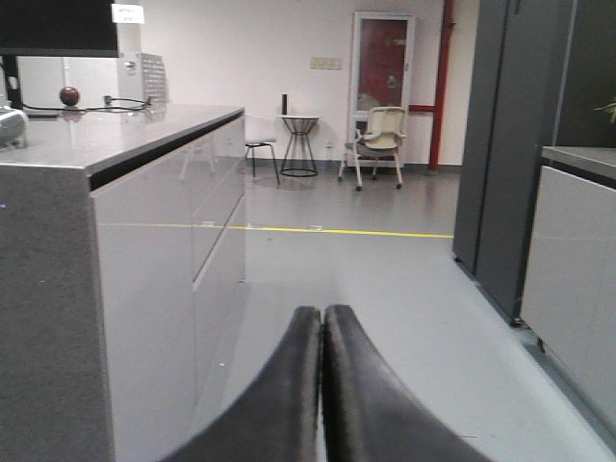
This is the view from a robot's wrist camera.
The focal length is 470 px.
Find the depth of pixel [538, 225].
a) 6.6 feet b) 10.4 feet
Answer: a) 6.6 feet
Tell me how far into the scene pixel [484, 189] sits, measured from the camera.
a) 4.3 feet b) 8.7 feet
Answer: b) 8.7 feet
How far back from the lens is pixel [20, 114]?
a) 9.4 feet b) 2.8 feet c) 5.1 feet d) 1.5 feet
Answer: b) 2.8 feet
